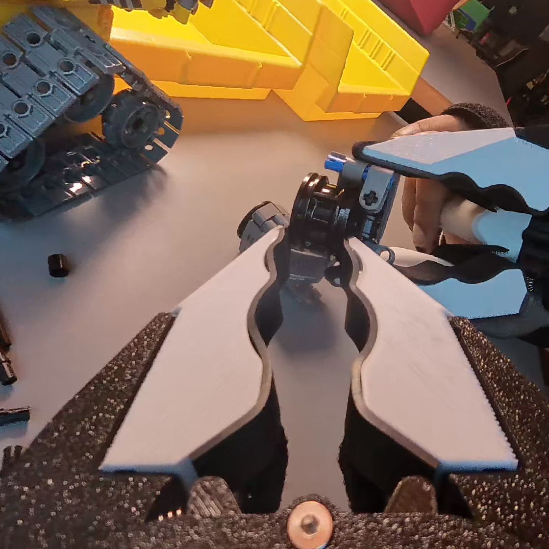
Could you estimate how far the surface at (293, 342) is from the camera? No need to be exact. 0.23 metres
What depth does the camera see the surface at (135, 237) at? No need to be exact. 0.23 metres
Of the surface at (392, 123) and the surface at (44, 305), which has the smaller depth? the surface at (44, 305)
Depth estimate for the surface at (309, 312), please. No need to be exact. 0.25 metres
